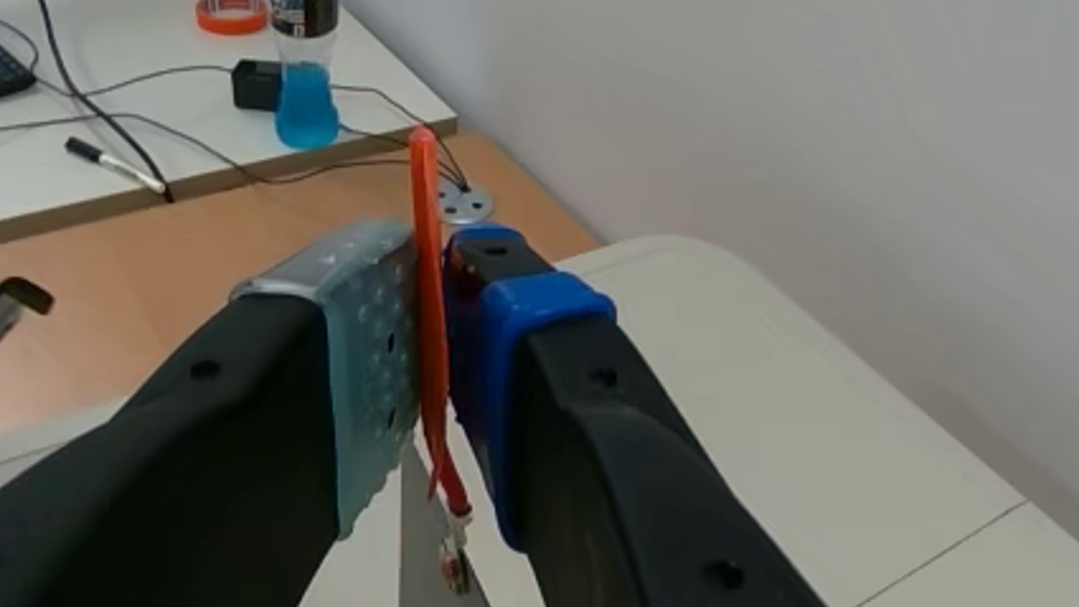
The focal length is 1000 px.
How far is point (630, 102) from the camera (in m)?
0.93
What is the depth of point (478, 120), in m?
1.16
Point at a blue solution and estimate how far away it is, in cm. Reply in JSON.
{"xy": [308, 123], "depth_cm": 106.7}
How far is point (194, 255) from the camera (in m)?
0.93
